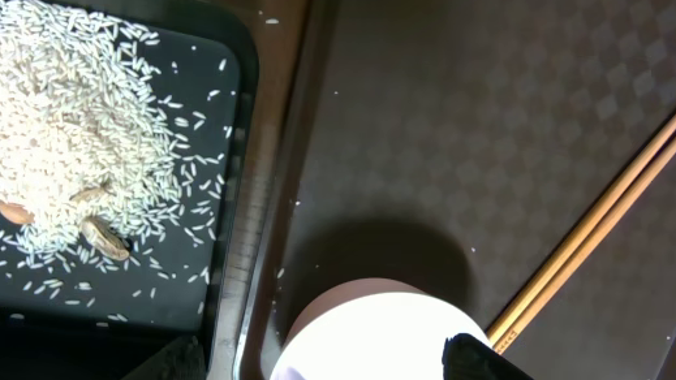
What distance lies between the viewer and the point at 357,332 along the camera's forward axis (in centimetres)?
24.2

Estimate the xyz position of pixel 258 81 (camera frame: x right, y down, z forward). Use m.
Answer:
(-0.040, -0.055, 0.214)

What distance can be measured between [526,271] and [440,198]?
0.244ft

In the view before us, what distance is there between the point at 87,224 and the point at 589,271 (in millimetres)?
291

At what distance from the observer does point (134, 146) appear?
8.12 inches

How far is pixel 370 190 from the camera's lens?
9.17 inches

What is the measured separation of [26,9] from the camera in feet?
0.620

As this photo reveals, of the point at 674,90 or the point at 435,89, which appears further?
the point at 674,90

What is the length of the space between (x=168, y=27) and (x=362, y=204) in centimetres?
13.2

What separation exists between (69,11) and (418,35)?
0.168 meters

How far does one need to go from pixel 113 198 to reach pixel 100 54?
0.070 metres

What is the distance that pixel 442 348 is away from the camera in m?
0.256

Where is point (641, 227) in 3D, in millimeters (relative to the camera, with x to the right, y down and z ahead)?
(187, 23, 265)

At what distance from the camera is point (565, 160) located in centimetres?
24.8

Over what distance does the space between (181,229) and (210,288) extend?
36mm

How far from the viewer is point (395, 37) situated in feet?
0.721

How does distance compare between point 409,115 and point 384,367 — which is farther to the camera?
point 384,367

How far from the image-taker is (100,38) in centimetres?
19.6

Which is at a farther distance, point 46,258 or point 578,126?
point 578,126

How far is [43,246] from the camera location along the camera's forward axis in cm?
20.9

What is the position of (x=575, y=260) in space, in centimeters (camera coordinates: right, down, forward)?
(14.5, 4.4, 26.2)
